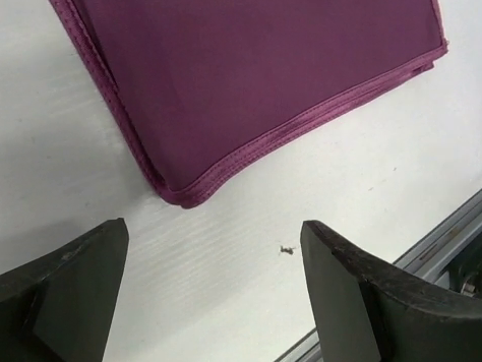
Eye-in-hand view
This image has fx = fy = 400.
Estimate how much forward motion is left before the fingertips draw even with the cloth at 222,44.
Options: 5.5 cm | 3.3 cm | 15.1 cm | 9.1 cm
9.1 cm
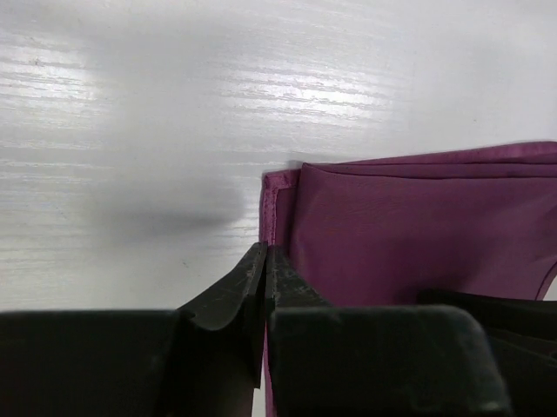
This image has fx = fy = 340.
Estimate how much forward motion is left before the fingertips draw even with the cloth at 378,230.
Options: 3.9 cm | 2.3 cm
3.9 cm
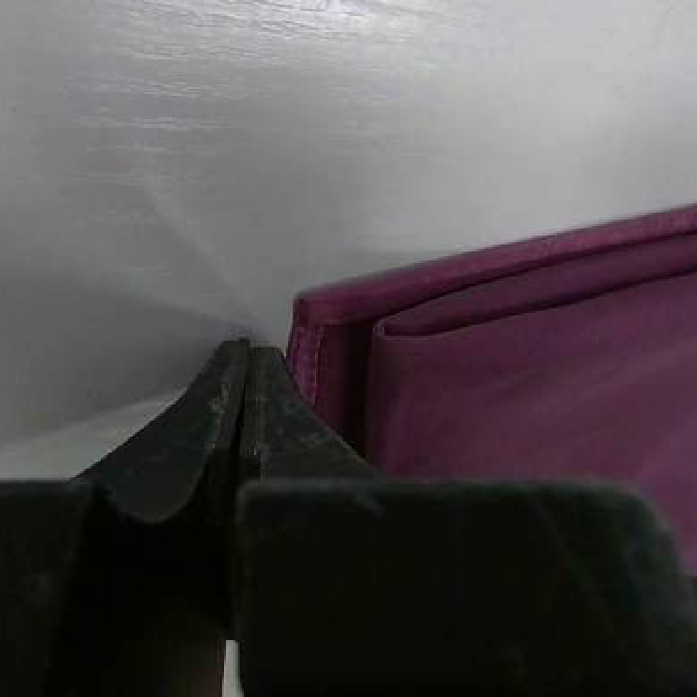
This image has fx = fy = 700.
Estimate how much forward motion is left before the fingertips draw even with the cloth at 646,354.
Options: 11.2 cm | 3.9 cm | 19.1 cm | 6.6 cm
3.9 cm
